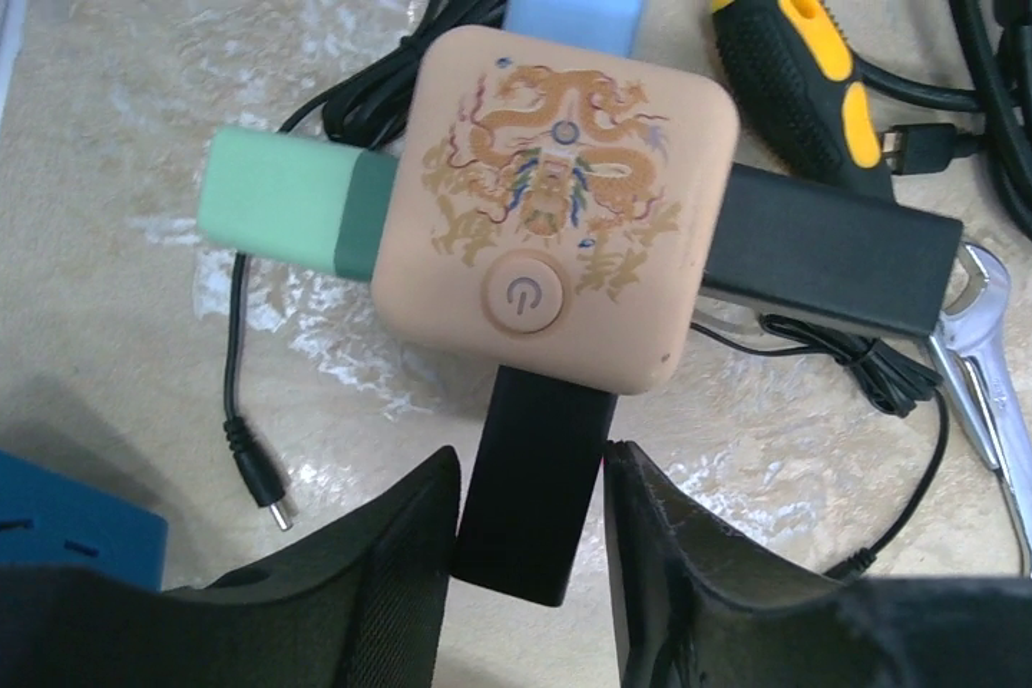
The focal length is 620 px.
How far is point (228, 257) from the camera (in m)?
0.16
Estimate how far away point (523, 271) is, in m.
0.09
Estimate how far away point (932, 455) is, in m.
0.23
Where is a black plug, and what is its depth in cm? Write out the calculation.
Position in the image: (529, 488)
Edge pixels: (474, 472), (589, 502)
Apparent size = √((589 − 474)² + (502 − 472)²) = 119 px
Physical size ≈ 2.3 cm
Depth = focal length × physical size / apparent size = 620 × 2.3 / 119 = 12.0 cm
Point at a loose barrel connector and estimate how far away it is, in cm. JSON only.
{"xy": [255, 480], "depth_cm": 17.4}
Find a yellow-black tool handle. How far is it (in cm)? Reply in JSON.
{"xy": [801, 86], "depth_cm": 15.8}
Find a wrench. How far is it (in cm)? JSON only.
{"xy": [1001, 402], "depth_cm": 21.9}
